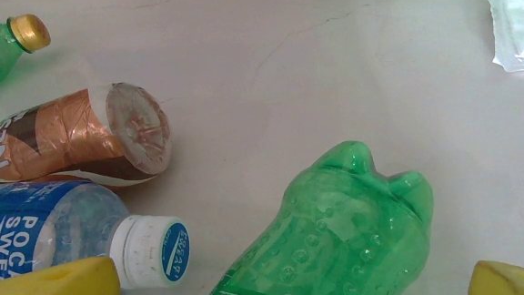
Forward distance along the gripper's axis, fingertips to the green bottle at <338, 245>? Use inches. 0.8
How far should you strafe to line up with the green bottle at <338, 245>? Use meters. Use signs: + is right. 0.014
